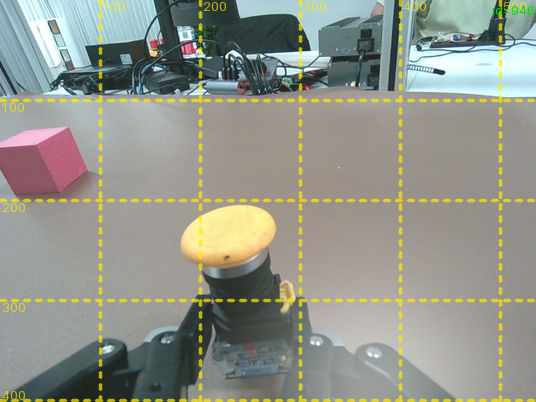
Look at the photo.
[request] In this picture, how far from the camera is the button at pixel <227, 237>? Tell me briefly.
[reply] Looks like 4.9 inches.
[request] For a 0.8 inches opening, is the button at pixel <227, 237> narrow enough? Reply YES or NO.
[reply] NO
